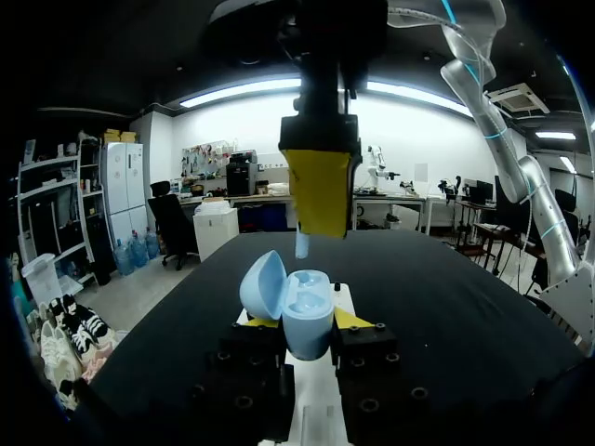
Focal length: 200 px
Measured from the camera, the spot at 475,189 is 192 cm away.
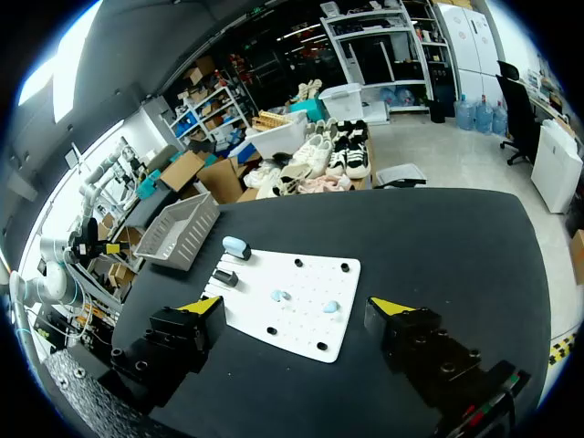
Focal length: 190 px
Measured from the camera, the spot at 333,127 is 110 cm away.
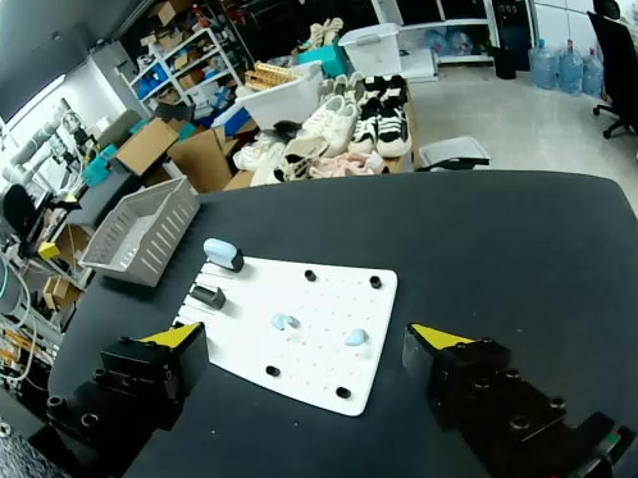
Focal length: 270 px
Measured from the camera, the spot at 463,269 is 27 cm away.
